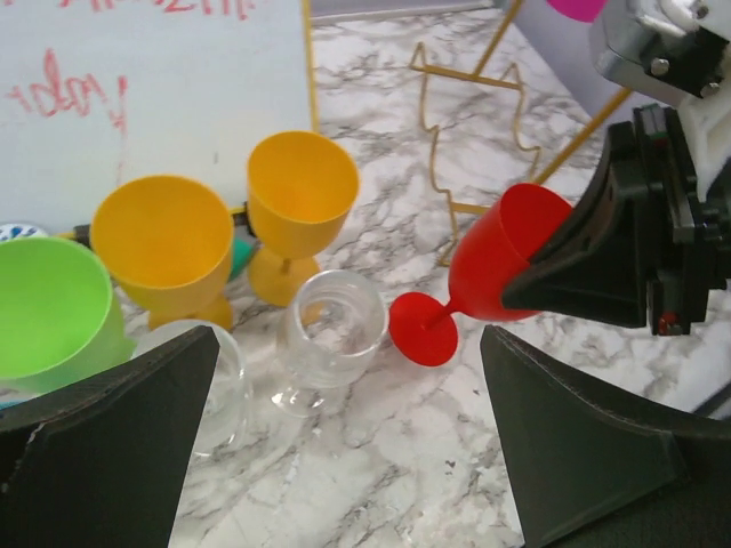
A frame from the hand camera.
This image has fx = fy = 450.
How far ahead along the tool axis is the red goblet @ (493, 251) from the TCP, in centimeters? A rough figure will do. Leave out the unit.
Answer:
12
If the end effector travels 20 cm straight along where it's pointed, does it stop short of the green cup @ (62, 322)? Yes or no?
Answer:
No.
lateral offset of the green cup @ (62, 322) from the gripper fingers, in centimeters? A rough figure will do. Leave out the unit. Count right as positive.
Answer:
-21
